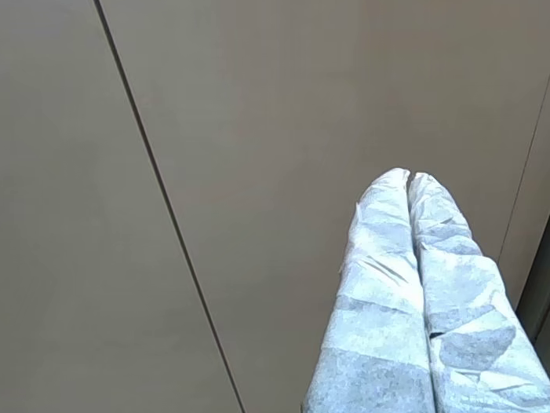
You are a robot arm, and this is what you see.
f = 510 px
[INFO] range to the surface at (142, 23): 0.524 m
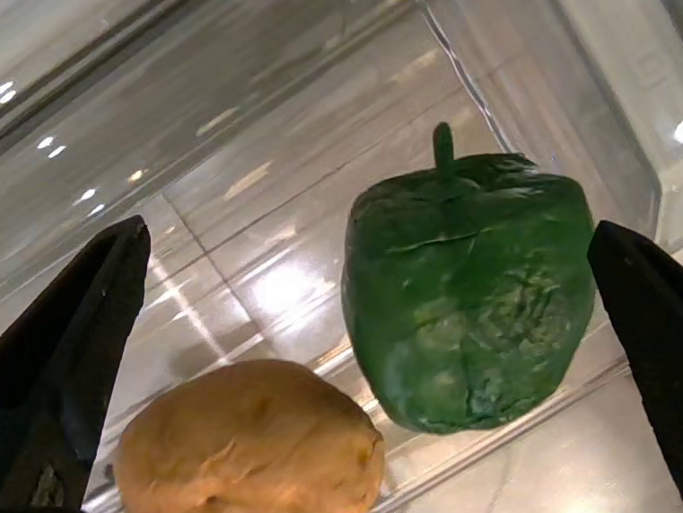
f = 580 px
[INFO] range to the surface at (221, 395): 0.177 m
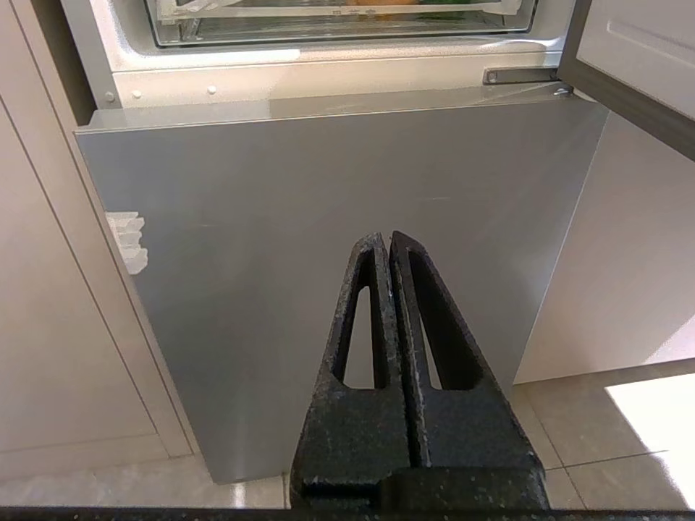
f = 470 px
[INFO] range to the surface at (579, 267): 0.864 m
